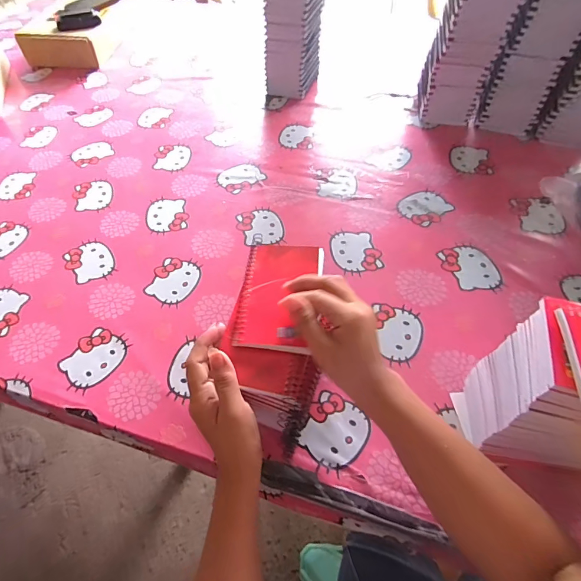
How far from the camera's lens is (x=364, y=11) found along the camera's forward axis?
1.59 metres

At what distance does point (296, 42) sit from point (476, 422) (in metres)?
0.73

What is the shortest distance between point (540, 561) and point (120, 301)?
52.2 centimetres

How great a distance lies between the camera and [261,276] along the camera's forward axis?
410 mm

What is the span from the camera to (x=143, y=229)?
602 millimetres

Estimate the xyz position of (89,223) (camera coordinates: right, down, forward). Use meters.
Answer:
(-0.346, -0.116, 0.609)

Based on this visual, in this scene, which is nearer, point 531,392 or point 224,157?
point 531,392

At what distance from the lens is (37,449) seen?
1.19 meters

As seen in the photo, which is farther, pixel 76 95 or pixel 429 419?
pixel 76 95

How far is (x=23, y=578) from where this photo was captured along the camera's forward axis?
3.338 ft

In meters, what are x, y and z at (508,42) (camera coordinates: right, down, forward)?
(0.359, -0.413, 0.654)

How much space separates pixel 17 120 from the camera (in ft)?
2.58

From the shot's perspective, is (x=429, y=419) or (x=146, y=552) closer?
(x=429, y=419)

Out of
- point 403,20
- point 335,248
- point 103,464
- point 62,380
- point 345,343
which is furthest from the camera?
point 403,20

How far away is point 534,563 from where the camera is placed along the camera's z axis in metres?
0.29

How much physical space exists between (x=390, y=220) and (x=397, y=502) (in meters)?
0.40

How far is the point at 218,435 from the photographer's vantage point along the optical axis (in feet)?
1.05

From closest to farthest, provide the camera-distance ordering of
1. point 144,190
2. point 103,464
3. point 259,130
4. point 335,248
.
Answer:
point 335,248 → point 144,190 → point 259,130 → point 103,464

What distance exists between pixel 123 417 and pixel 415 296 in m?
0.41

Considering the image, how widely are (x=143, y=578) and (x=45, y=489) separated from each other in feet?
1.37

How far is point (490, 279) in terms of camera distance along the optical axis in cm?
55.8

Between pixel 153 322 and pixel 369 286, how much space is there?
1.016 feet

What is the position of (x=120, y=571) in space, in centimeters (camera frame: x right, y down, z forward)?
(-49.8, 81.7, 105.0)
